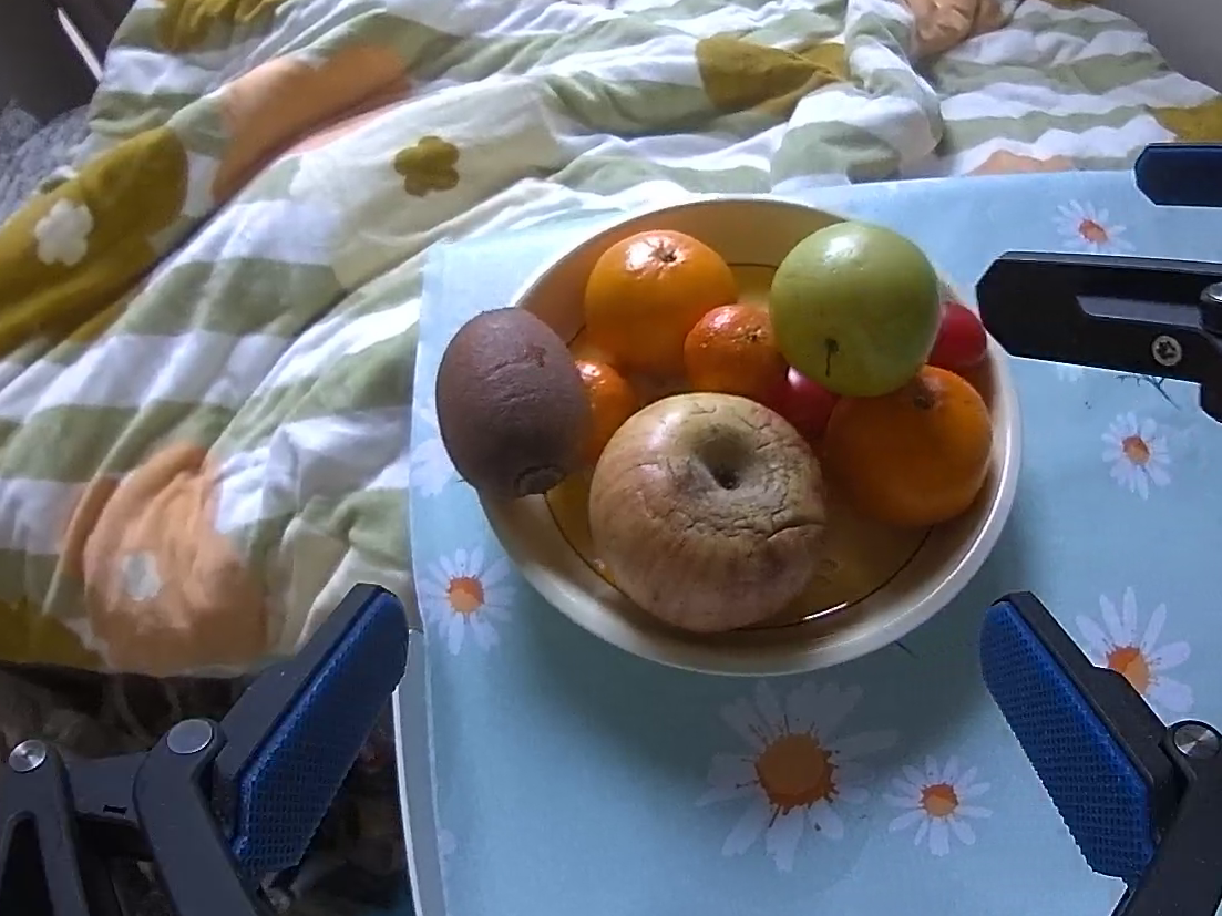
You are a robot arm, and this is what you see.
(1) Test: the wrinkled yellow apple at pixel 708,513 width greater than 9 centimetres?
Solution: No
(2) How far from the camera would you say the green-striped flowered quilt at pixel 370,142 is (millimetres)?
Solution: 591 millimetres
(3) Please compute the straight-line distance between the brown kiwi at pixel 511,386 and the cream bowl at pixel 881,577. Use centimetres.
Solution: 13.8 centimetres
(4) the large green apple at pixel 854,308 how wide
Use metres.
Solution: 0.054 metres
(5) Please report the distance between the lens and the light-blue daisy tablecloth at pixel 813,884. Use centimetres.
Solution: 17.5 centimetres
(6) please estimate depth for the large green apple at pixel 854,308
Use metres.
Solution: 0.190 metres
